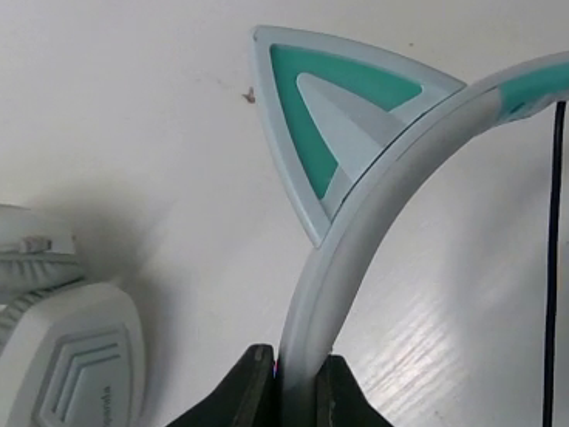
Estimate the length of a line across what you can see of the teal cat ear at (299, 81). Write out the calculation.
Physical size ≈ 3.9 cm
Endpoints: (253, 39), (379, 155)
Apparent size = √((379 - 253)² + (155 - 39)²) = 171 px
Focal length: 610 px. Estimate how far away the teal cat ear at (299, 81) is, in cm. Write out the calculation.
Depth = focal length · physical size / apparent size = 610 · 3.9 / 171 = 13.9 cm
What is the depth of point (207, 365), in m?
0.361
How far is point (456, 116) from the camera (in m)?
0.140
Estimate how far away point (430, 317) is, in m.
0.320
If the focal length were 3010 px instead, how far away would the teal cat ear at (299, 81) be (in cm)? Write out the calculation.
Depth = focal length · physical size / apparent size = 3010 · 3.9 / 171 = 68.6 cm
